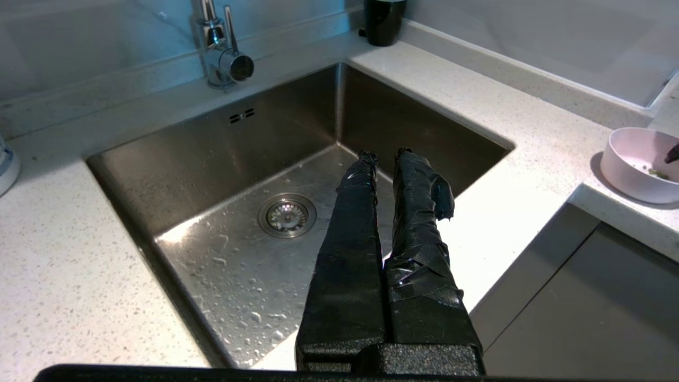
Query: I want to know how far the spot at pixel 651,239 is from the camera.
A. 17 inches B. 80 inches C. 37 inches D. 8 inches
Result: A
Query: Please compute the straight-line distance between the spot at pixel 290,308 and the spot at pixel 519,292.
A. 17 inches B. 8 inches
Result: A
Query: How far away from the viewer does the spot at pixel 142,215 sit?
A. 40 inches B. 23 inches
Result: B
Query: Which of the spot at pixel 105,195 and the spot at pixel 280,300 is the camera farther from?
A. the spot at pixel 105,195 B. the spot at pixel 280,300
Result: B
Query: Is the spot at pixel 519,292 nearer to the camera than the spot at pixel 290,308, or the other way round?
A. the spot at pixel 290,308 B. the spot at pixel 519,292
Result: A
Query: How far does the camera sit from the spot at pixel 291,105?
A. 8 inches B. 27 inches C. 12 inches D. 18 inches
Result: B
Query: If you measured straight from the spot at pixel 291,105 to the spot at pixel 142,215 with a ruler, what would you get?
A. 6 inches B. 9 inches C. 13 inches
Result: C
